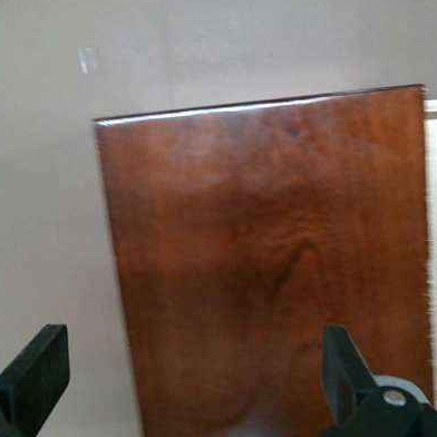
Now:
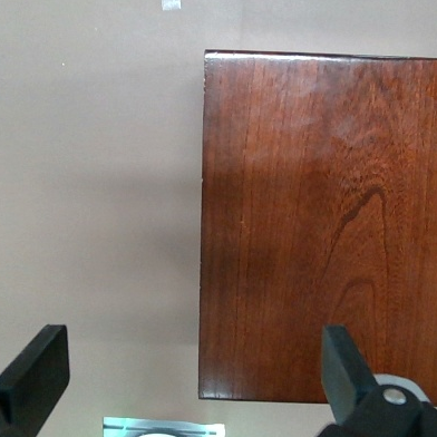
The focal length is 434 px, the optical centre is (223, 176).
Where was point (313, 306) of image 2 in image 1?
[261, 380]
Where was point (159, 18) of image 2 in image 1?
[82, 82]
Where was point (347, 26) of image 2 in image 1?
[277, 61]
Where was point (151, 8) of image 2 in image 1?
[72, 73]
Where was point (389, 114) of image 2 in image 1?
[305, 159]
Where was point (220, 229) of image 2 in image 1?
[142, 309]
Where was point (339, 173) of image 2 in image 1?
[262, 231]
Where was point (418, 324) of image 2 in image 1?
hidden
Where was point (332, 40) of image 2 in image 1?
[265, 78]
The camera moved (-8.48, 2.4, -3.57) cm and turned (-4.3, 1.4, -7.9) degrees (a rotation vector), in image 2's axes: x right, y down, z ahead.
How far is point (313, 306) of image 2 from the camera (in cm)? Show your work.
In image 1: (261, 380)
Lens distortion: small
With the camera's turn undone = (261, 380) rotated by (4.3, -1.4, 7.9) degrees = (224, 344)
Disparity in x = 224 − 313 = -89 px
Pixels from centre = 224 − 223 = 1 px
Depth = (focal length × move right − pixels from centre × move ahead) / disparity = (434 × (-8.48) − 1 × (-3.57)) / (-89) = (-3680.32 − (-3.57)) / (-89) = -3676.75 / (-89) = 41.3 cm
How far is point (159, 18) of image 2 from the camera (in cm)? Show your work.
In image 1: (82, 82)
Lens distortion: small
With the camera's turn undone = (82, 82) rotated by (4.3, -1.4, 7.9) degrees = (84, 26)
Disparity in x = 84 − 159 = -75 px
Pixels from centre = 84 − 223 = -139 px
Depth = (focal length × move right − pixels from centre × move ahead) / disparity = (434 × (-8.48) − (-139) × (-3.57)) / (-75) = (-3680.32 − 496.23) / (-75) = -4176.55 / (-75) = 55.7 cm
